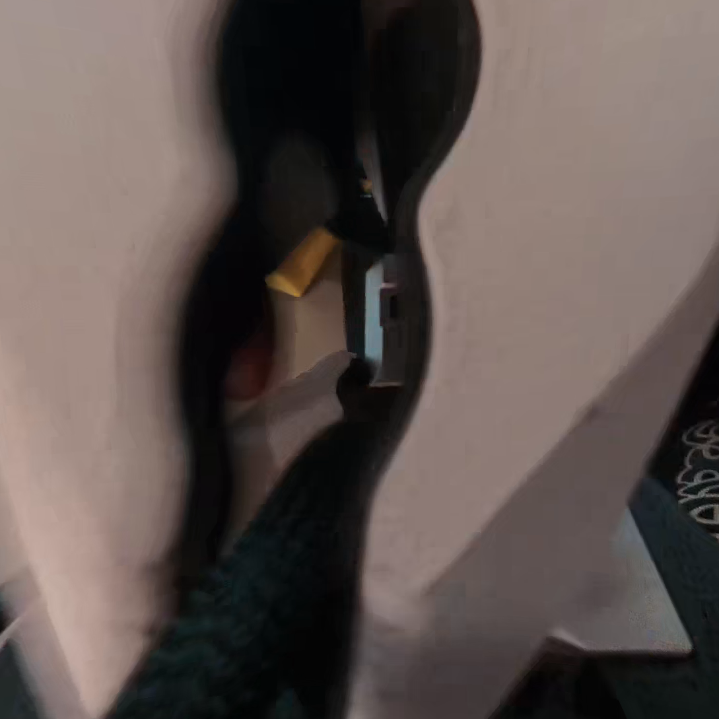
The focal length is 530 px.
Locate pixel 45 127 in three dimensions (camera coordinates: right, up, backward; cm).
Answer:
(-2.3, 1.7, -4.3)

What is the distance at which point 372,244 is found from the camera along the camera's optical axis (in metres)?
0.184

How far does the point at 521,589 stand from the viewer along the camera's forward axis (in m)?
0.035

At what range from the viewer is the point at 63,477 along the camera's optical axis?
0.039 metres

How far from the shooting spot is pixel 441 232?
38 millimetres

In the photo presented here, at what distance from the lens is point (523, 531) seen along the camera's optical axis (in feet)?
0.111

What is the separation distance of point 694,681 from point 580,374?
4.6cm

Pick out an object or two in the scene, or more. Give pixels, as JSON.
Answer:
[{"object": "yellow bin", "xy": [302, 265]}, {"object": "black braided cable", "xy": [186, 690]}]

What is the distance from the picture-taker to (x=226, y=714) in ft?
0.118

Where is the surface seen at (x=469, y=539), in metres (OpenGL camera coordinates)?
(0.007, -0.012, -0.033)

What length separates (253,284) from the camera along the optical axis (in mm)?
46

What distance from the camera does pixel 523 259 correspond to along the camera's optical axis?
3.7 cm
